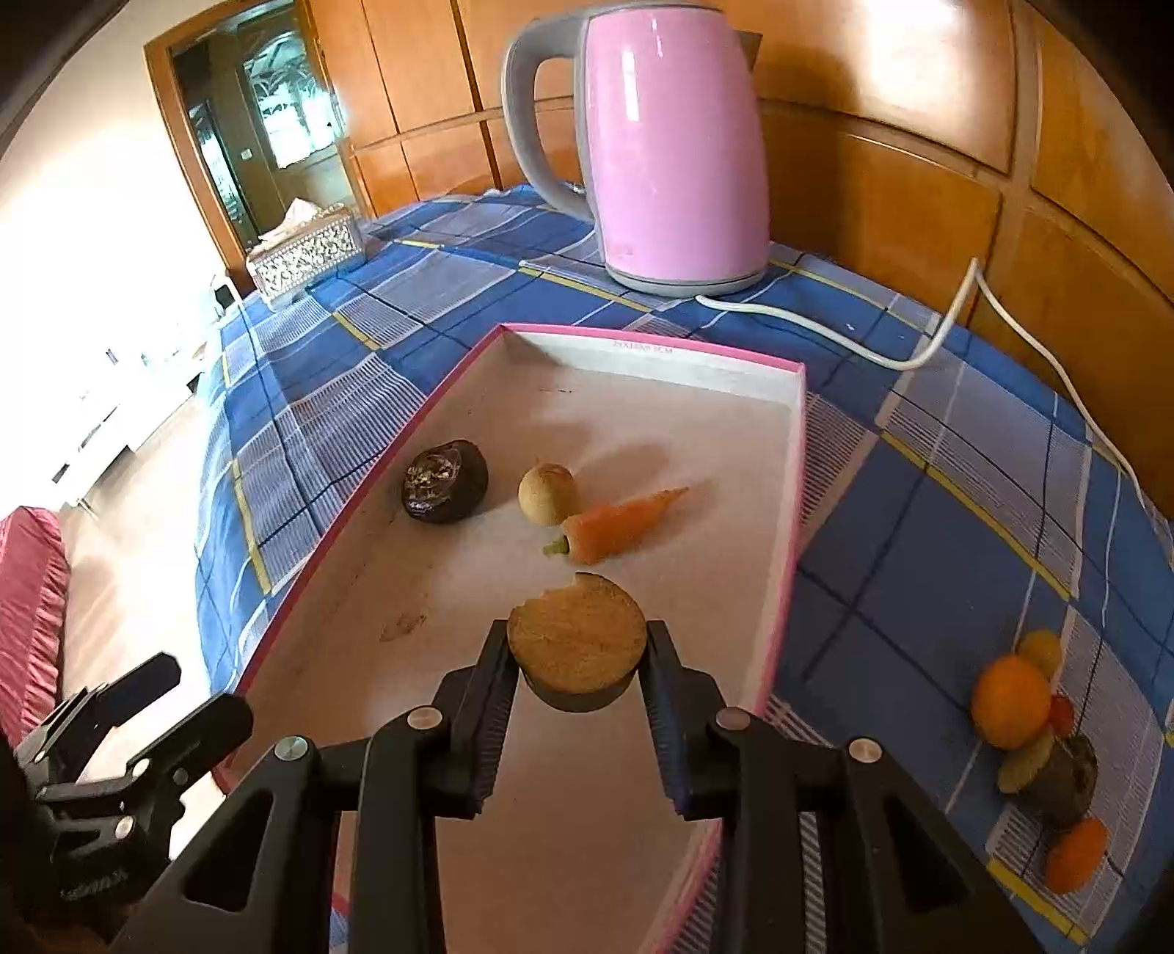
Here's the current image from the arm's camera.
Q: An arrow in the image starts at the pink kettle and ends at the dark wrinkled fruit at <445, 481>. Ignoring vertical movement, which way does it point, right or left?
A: Left
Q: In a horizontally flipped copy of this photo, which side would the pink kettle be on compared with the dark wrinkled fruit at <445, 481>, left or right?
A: Left
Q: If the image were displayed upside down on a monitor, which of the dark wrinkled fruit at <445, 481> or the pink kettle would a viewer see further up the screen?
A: The dark wrinkled fruit
